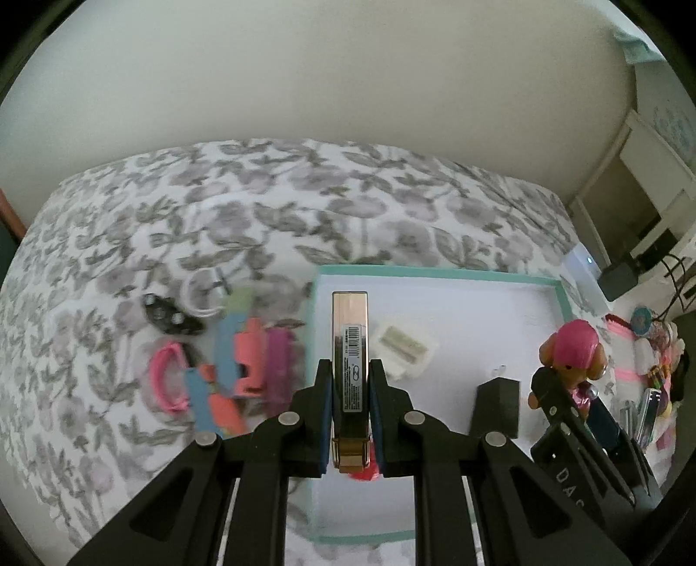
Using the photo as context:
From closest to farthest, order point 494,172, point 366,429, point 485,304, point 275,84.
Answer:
point 366,429, point 485,304, point 275,84, point 494,172

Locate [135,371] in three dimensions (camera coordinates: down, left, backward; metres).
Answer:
(0.073, 0.214, -0.201)

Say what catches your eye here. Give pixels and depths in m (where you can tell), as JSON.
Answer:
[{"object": "slim gold case", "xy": [349, 344], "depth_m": 0.109}, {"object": "toy car", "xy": [172, 315], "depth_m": 0.201}, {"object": "pink band", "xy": [167, 379]}, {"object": "white clip", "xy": [402, 348], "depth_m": 0.206}, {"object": "floral bedspread", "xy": [304, 204], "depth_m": 0.303}, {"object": "teal-rimmed tray", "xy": [439, 273], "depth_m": 0.243}]

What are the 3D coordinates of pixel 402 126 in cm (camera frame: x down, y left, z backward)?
(-28.5, -9.1, -36.9)

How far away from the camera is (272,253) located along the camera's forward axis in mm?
268

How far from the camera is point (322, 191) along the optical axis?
315 millimetres

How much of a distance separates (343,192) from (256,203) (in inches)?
4.29

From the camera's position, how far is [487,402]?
0.189 m

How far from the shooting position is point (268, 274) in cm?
25.7

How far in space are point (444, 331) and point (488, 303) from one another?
66 millimetres

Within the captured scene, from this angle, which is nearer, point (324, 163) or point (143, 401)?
point (143, 401)

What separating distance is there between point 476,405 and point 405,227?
0.199 metres

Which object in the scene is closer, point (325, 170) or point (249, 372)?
point (249, 372)

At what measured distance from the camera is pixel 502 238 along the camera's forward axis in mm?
305

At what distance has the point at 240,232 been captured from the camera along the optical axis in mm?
278

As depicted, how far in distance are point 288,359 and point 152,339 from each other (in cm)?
14.9

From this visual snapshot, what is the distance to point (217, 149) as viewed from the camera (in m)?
0.356

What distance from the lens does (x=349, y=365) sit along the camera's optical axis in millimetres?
107
